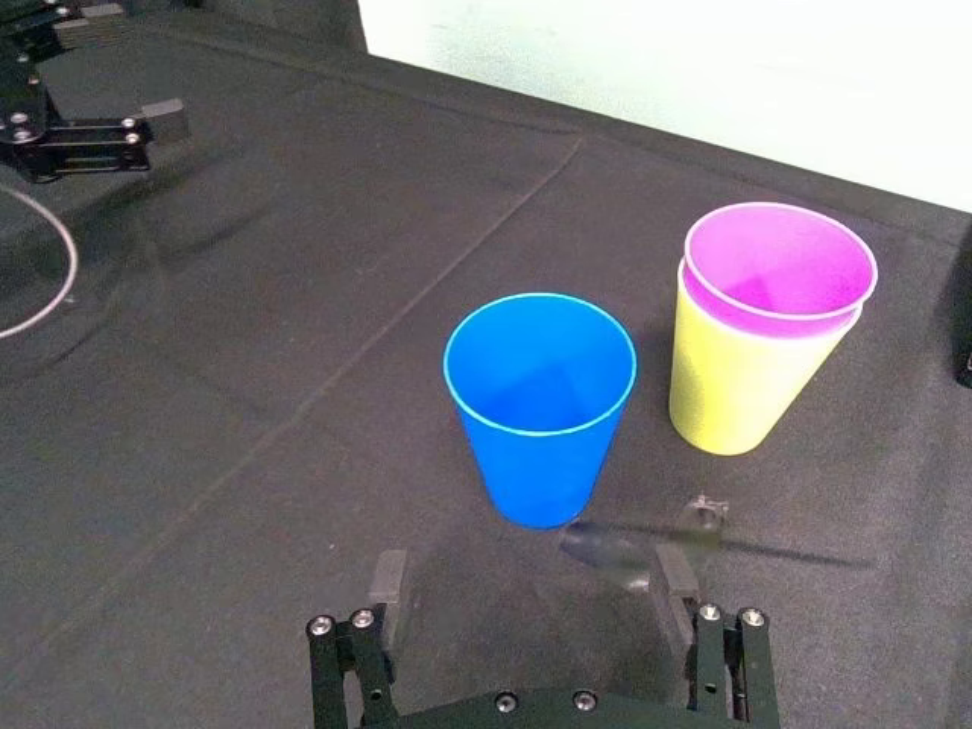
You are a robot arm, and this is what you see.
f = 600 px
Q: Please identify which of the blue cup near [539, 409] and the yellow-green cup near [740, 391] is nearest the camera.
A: The yellow-green cup.
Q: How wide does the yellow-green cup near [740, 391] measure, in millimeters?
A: 63 millimeters.
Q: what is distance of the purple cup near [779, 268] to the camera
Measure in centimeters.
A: 24.1 centimeters.
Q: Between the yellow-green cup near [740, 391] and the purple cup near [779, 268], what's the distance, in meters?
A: 0.057 meters.
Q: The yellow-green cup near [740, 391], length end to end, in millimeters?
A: 98 millimeters.
